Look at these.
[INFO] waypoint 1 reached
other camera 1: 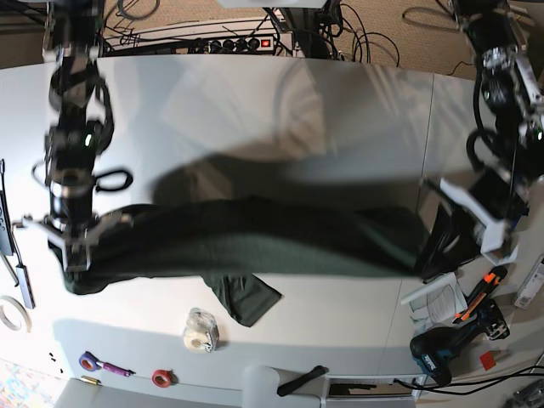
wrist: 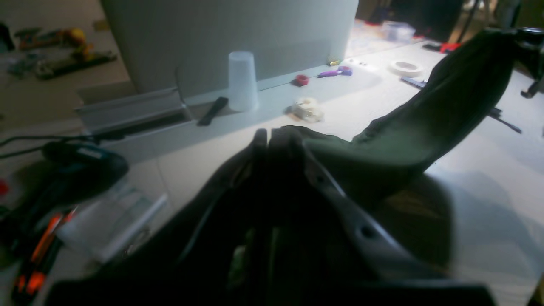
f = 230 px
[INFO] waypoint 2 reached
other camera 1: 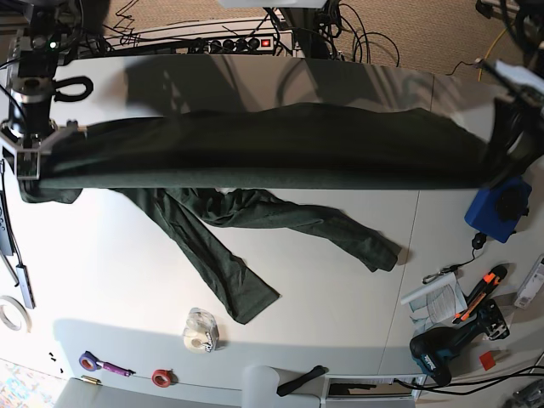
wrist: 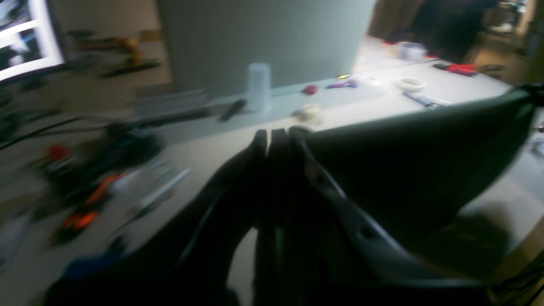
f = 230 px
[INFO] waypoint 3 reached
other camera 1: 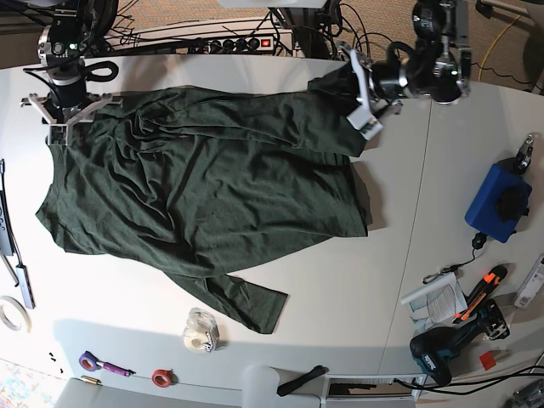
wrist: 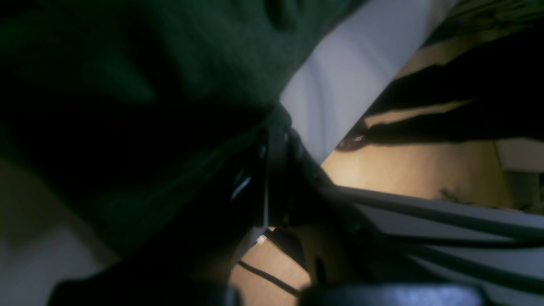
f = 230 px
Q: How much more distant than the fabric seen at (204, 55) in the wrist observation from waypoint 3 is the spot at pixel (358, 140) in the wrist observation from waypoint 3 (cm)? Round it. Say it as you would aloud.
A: One hundred fourteen centimetres
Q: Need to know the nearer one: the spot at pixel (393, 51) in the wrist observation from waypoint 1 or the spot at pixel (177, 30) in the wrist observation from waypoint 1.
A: The spot at pixel (177, 30) in the wrist observation from waypoint 1
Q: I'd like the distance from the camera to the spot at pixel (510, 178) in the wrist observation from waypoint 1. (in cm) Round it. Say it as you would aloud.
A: Forty-five centimetres
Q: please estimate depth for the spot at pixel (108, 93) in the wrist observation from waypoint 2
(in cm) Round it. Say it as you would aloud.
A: Seventy-nine centimetres
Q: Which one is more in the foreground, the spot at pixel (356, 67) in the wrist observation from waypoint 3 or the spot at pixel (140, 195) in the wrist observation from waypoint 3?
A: The spot at pixel (140, 195) in the wrist observation from waypoint 3
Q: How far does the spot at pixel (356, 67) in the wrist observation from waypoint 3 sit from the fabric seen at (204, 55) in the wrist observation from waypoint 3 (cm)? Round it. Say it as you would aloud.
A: Eleven centimetres
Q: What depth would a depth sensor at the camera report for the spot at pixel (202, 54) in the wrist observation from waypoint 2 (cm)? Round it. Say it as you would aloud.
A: Seventy centimetres
